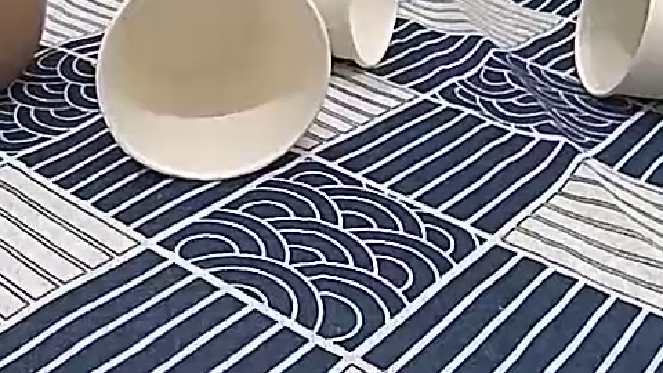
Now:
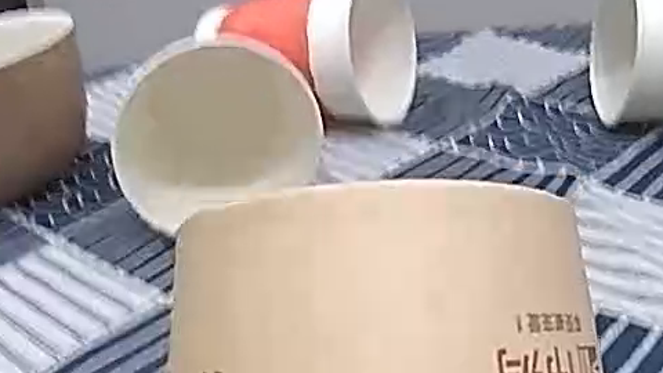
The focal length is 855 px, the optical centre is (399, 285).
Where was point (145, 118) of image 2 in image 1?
[134, 35]
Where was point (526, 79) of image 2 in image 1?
[504, 35]
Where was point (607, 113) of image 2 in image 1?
[594, 84]
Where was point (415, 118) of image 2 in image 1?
[393, 63]
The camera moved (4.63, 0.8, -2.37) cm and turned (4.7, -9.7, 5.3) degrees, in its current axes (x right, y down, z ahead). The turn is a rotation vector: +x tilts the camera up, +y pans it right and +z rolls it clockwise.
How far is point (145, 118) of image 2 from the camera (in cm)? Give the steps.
Match in image 1: (134, 35)
Lens distortion: too large to triangulate
Estimated depth ≈ 29.0 cm
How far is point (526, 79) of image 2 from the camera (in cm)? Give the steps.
Match in image 1: (504, 35)
Lens distortion: too large to triangulate
Estimated depth ≈ 43.8 cm
